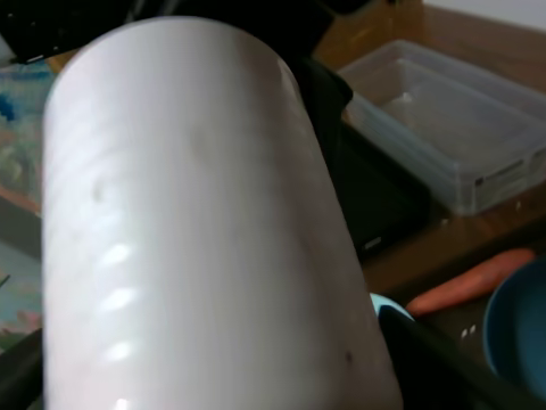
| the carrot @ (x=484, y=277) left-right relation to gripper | Right |
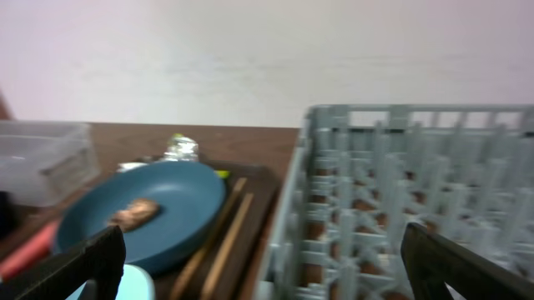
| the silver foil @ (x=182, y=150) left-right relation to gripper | Left |
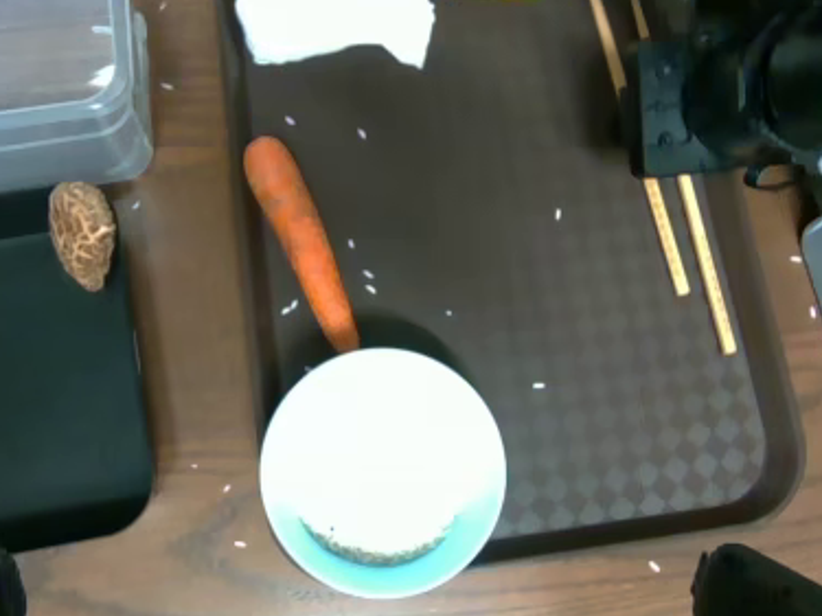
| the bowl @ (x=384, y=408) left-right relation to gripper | Right |
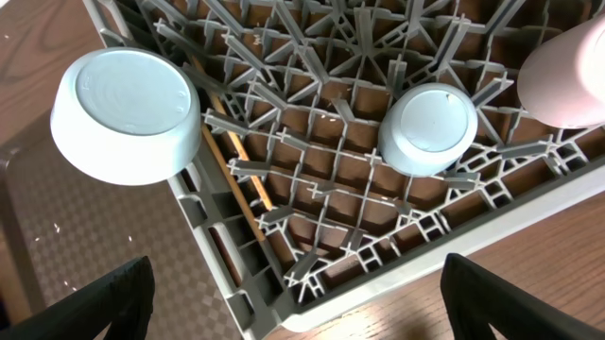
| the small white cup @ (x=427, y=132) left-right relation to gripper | Right |
